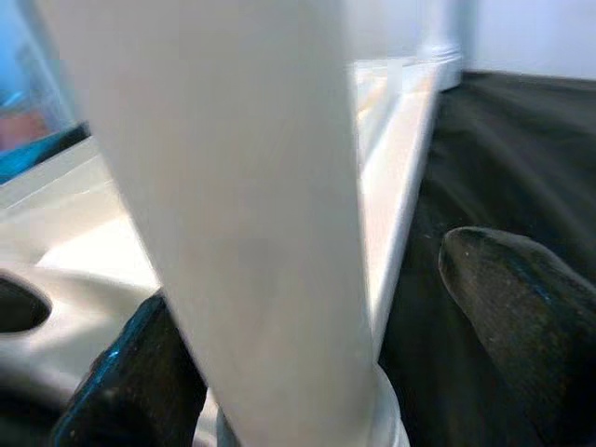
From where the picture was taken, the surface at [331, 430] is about 2.7 inches away.
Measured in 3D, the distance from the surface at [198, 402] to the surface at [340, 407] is 1.1 inches.
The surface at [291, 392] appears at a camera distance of 2.5 inches.
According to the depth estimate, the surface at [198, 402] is 2.9 inches from the camera.
